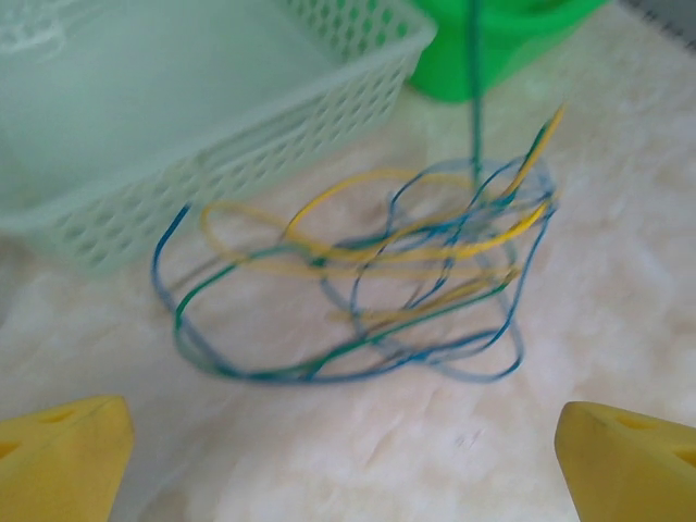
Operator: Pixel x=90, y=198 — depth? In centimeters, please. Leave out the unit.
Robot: 17.8
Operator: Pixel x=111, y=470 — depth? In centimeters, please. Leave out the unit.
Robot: 8.8
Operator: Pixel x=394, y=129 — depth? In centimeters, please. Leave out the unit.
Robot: 32.5
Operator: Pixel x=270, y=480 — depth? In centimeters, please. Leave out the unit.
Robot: 21.2
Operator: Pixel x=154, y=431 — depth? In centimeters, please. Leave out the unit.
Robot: 21.6
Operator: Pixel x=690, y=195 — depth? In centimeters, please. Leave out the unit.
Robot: 33.0
